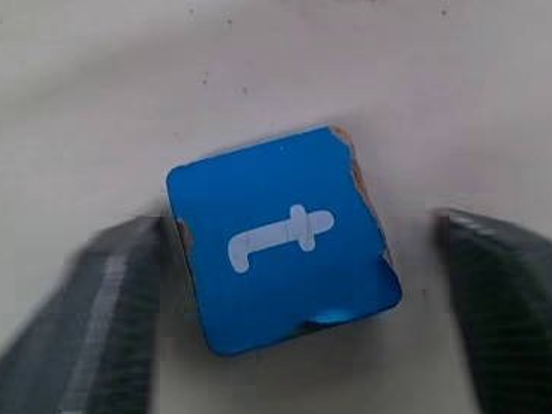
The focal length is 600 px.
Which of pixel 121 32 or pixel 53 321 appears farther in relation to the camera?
pixel 121 32

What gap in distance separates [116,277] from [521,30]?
0.09 metres

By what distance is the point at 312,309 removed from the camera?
9.5 centimetres

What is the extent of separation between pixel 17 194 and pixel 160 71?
0.03m

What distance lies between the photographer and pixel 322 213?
9.9 cm

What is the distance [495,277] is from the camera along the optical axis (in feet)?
0.26

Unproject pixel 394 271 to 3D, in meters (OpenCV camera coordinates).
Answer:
(0.019, 0.010, 0.098)

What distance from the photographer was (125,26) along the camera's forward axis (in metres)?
0.11

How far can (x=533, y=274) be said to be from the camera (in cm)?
7.5

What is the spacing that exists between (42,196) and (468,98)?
80mm

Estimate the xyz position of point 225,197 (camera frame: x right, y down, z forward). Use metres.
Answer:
(-0.009, -0.002, 0.101)

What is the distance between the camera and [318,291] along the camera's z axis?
0.10 metres

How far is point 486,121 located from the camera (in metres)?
0.11

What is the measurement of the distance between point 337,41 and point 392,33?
0.036ft

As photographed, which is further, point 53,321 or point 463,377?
point 463,377

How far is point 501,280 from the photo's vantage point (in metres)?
0.08

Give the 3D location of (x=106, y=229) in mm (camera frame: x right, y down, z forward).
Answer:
(-29, 4, 100)

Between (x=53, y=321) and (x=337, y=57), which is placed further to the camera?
(x=337, y=57)

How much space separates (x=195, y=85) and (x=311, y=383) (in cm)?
5.7

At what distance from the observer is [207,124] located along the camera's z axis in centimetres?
10.8
